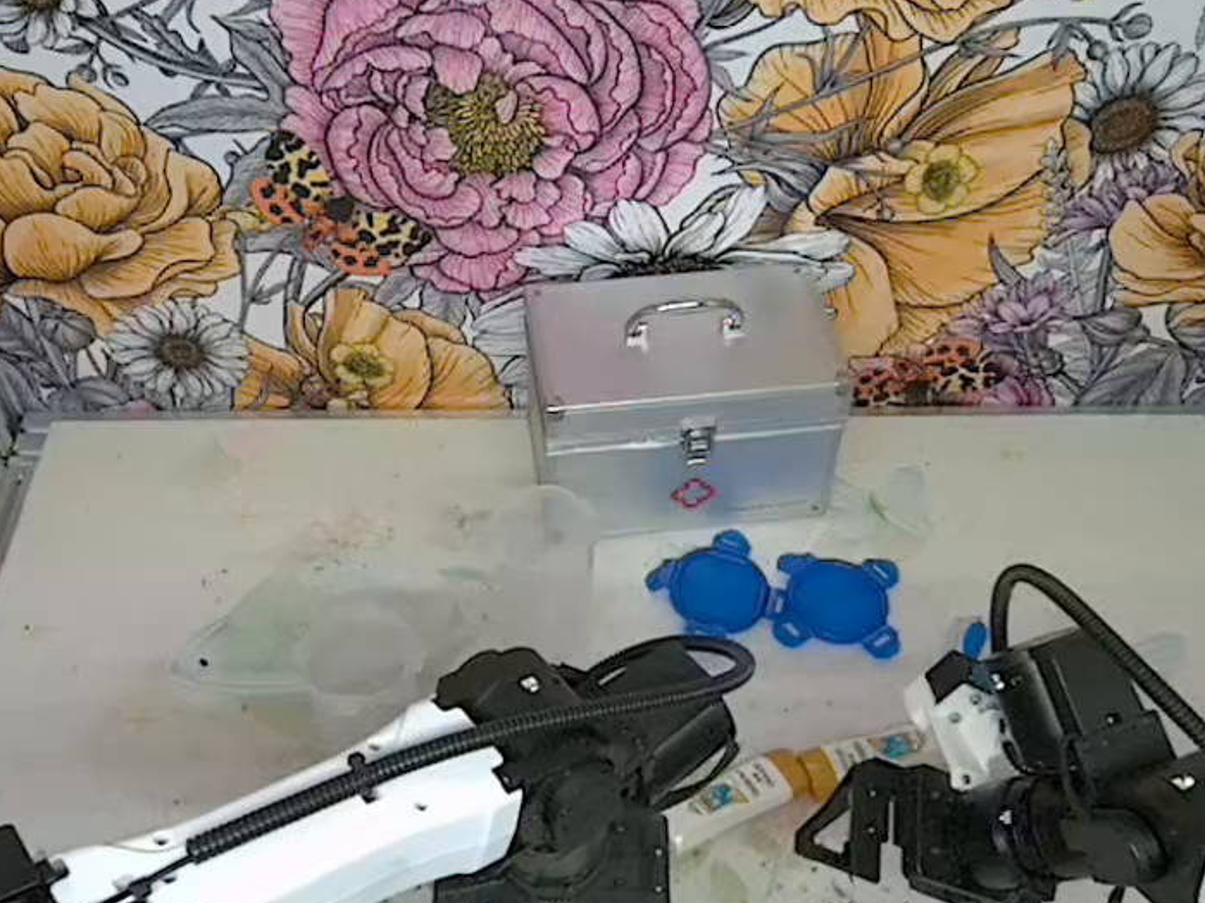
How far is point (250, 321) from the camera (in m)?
1.191
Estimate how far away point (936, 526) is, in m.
1.159
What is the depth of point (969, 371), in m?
1.246
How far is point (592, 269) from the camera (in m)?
1.147
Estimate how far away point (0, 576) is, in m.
1.125
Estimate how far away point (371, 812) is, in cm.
51.2
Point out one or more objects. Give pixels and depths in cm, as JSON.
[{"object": "blue lid", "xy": [830, 598], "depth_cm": 110.2}]
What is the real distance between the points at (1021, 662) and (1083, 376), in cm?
67.3
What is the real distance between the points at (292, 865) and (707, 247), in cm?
77.2
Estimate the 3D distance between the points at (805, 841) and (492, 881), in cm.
20.1
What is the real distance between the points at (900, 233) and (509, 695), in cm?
70.8
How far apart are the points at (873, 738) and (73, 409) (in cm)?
81.3
